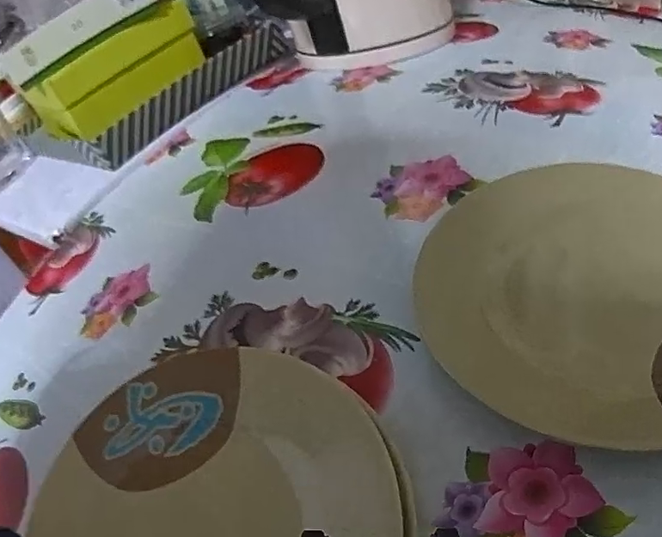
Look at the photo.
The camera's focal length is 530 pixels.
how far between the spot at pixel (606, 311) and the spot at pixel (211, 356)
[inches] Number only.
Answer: 6
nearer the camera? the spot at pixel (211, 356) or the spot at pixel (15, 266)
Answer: spot at pixel (211, 356)
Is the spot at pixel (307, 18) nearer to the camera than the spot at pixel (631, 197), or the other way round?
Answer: spot at pixel (631, 197)
